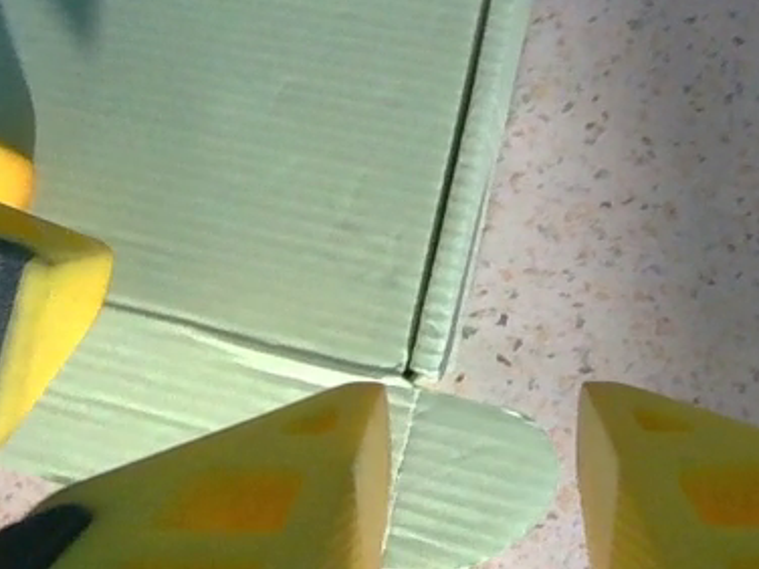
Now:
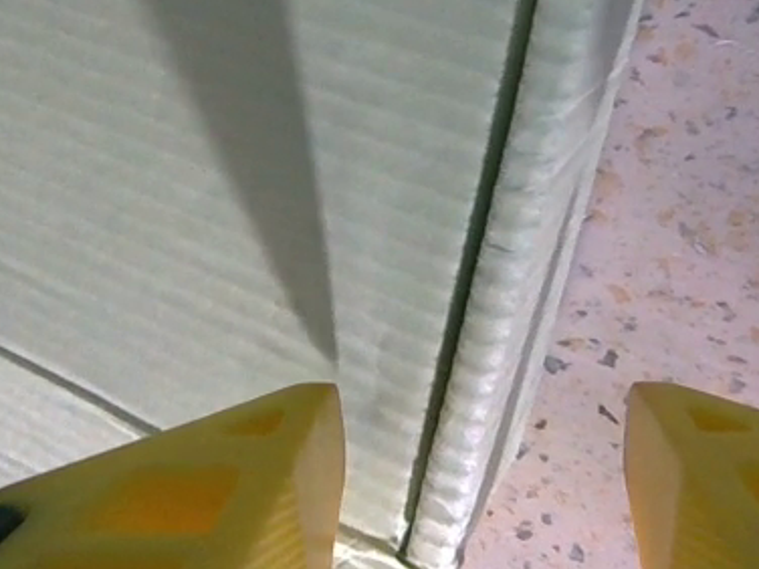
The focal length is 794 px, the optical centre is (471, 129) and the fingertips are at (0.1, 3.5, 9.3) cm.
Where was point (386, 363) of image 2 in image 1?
[399, 248]
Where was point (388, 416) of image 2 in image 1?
[400, 281]
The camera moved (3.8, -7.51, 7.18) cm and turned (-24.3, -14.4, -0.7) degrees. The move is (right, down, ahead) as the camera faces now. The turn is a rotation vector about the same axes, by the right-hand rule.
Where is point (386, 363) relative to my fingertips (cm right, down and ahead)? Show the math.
In image 1: (399, 248)
Lens distortion: small
Without the rotation = (399, 248) rotated by (24.3, 14.4, 0.7) degrees = (604, -97)
Parallax in y = -97 - 363 = -460 px
Pixels from centre = -97 - 129 = -226 px
Depth = (focal length · move down - pixels from centre · move ahead) / parallax = (794 · (-7.51) - (-226) · 7.18) / (-460) = (-5962.94 - (-1622.68)) / (-460) = -4340.26 / (-460) = 9.4 cm
Right of the camera = (x - centre x) · depth / focal length = (386 - 471) · 9.4 / 794 = -1.0 cm
Down from the camera = (y - centre y) · depth / focal length = (363 - 129) · 9.4 / 794 = 2.8 cm
Offset = (right, down, depth) - fingertips = (-1.0, 2.8, 9.4) - (0.1, 3.5, 9.3) = (-1.1, -0.7, 0.1) cm
If I closed now, would that point be between the fingertips? yes
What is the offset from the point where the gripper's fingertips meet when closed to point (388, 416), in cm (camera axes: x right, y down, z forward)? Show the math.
In image 1: (400, 281)
Lens distortion: small
Without the rotation = (400, 281) rotated by (24.3, 14.4, 0.7) degrees = (605, -63)
Parallax in y = -63 - 416 = -479 px
Pixels from centre = -63 - 129 = -192 px
Depth = (focal length · move down - pixels from centre · move ahead) / parallax = (794 · (-7.51) - (-192) · 7.18) / (-479) = (-5962.94 - (-1378.56)) / (-479) = -4584.38 / (-479) = 9.6 cm
Right of the camera = (x - centre x) · depth / focal length = (388 - 471) · 9.6 / 794 = -1.0 cm
Down from the camera = (y - centre y) · depth / focal length = (416 - 129) · 9.6 / 794 = 3.5 cm
Offset = (right, down, depth) - fingertips = (-1.0, 3.5, 9.6) - (0.1, 3.5, 9.3) = (-1.1, 0.0, 0.3) cm
If I closed now, would that point be between the fingertips? yes
